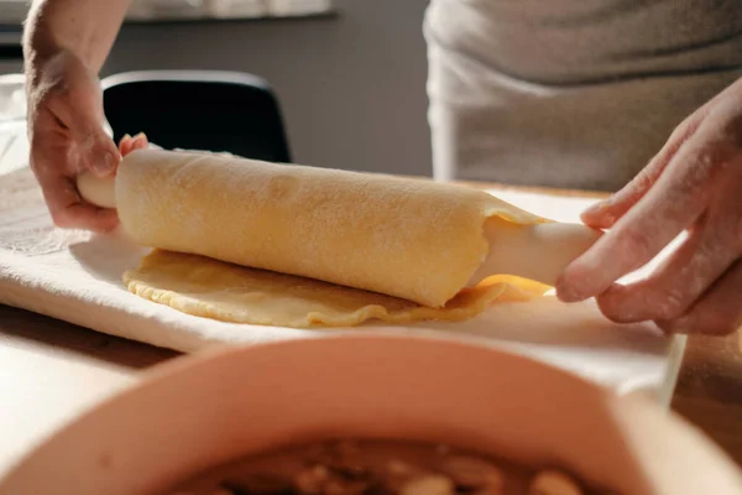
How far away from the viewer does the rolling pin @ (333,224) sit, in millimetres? 747 millimetres.
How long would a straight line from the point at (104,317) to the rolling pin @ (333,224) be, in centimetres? 16.8 centimetres.
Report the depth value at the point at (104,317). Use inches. 28.7 inches.
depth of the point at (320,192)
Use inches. 30.0 inches.
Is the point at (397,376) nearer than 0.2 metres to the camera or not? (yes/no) No.
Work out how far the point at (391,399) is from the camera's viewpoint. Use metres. 0.511 metres.
